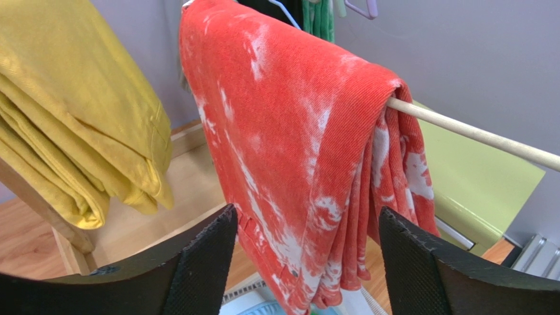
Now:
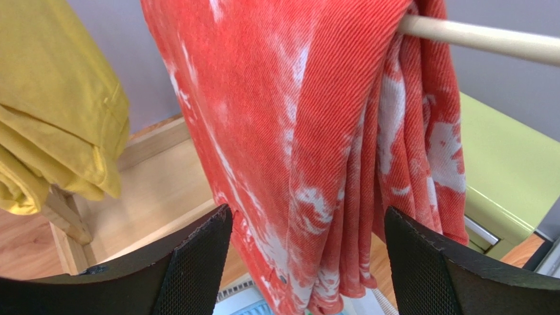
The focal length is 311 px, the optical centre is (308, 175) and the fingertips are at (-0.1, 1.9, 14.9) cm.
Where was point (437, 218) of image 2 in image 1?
[415, 218]
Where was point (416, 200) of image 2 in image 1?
[398, 205]
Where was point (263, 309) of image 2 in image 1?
[265, 309]
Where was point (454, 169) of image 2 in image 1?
[424, 183]
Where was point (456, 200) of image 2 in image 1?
[427, 205]
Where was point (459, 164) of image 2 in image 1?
[427, 179]
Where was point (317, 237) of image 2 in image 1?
[329, 232]
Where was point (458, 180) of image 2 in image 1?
[428, 191]
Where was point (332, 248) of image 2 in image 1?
[339, 242]
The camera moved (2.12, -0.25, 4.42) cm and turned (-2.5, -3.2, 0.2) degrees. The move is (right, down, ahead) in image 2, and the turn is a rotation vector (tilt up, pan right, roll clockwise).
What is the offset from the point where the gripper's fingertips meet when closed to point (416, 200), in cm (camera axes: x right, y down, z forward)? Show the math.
Match in image 1: (398, 205)
Lens distortion: small
With the camera's turn undone = (398, 205) rotated by (2.5, 3.2, -0.2) degrees = (417, 191)
Parallax in y = 191 - 200 = -9 px, too small to triangulate
Depth ≈ 13.4 cm
Right of the camera = (x - centre x) * depth / focal length = (416 - 308) * 13.4 / 311 = 4.7 cm
Down from the camera = (y - centre y) * depth / focal length = (200 - 175) * 13.4 / 311 = 1.1 cm
From the fingertips = (right, down, depth) - fingertips = (4.7, 1.1, 13.4) - (-0.1, 1.9, 14.9) = (4.8, -0.8, -1.5) cm
If I closed now, would that point be between the fingertips? maybe
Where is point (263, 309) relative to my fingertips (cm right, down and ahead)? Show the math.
Match in image 1: (265, 309)
Lens distortion: small
With the camera's turn undone = (265, 309) rotated by (2.5, 3.2, -0.2) degrees = (284, 293)
Parallax in x = 284 - 263 = 21 px
Pixels from centre = 284 - 308 = -24 px
Depth = (focal length * move right - pixels from centre * move ahead) / parallax = (311 * 2.12 - (-24) * 4.42) / 21 = (659.32 - (-106.08)) / 21 = 765.4 / 21 = 36.4 cm
Right of the camera ≈ -5.4 cm
Down from the camera ≈ 15.8 cm
From the fingertips = (right, down, depth) - fingertips = (-5.4, 15.8, 36.4) - (-0.1, 1.9, 14.9) = (-5.3, 13.9, 21.5) cm
If I closed now, would that point be between the fingertips? no
